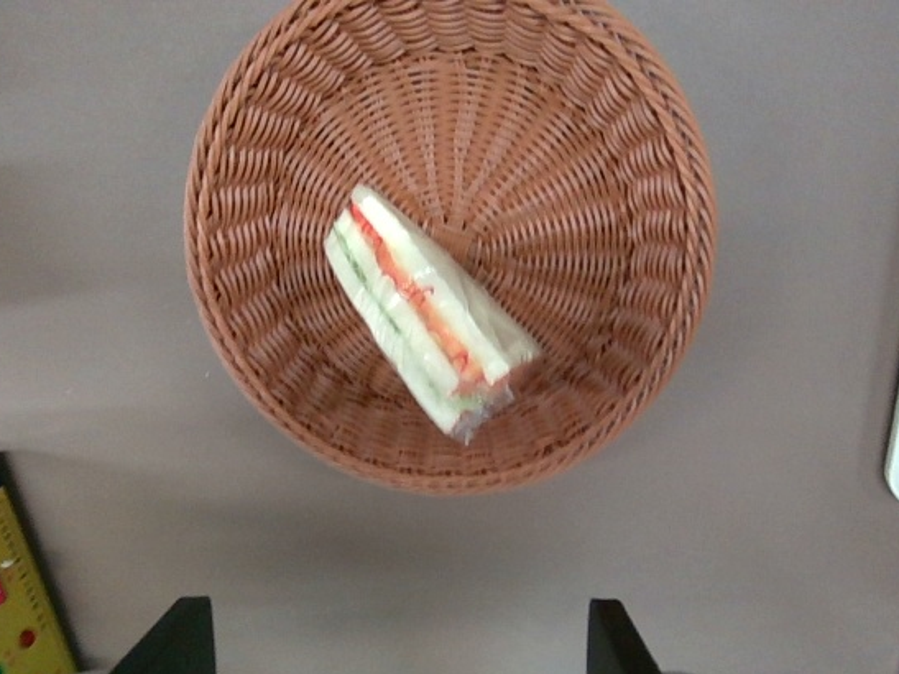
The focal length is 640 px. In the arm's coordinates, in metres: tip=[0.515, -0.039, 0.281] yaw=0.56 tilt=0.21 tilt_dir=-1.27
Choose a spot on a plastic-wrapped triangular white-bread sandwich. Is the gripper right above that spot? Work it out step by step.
Plastic-wrapped triangular white-bread sandwich: pixel (451, 341)
Spot straight below the gripper: (443, 394)
Gap right in the picture ≈ 0.004 m
Gap up in the picture ≈ 0.023 m
Picture right, in the arm's axes = (cos(yaw), sin(yaw)) = (cos(0.56), sin(0.56)) = (0.847, 0.531)
Picture up, in the arm's axes = (-sin(yaw), cos(yaw)) = (-0.531, 0.847)
Move = gap right × picture right + gap up × picture up = 0.004 × (0.847, 0.531) + 0.023 × (-0.531, 0.847) = (-0.009, 0.022) m
Target = tip + move = (0.515, -0.039) + (-0.009, 0.022) = (0.506, -0.017) m
Distance to move = √((-0.009)² + 0.022²) = 0.024 m
Lined up (within 0.02 m)? 0.024 ≥ 0.02, so no
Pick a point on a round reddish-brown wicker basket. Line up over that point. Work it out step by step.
Round reddish-brown wicker basket: pixel (523, 124)
Spot straight below the gripper: (443, 394)
Gap right in the picture ≈ 0.041 m
Gap up in the picture ≈ 0.124 m
Picture right, in the arm's axes = (cos(yaw), sin(yaw)) = (cos(0.56), sin(0.56)) = (0.847, 0.531)
Picture up, in the arm's axes = (-sin(yaw), cos(yaw)) = (-0.531, 0.847)
Move = gap right × picture right + gap up × picture up = 0.041 × (0.847, 0.531) + 0.124 × (-0.531, 0.847) = (-0.031, 0.127) m
Target = tip + move = (0.515, -0.039) + (-0.031, 0.127) = (0.484, 0.088) m
Distance to move = √((-0.031)² + 0.127²) = 0.131 m
Lined up before moving (within 0.02 m)? 0.131 ≥ 0.02, so no
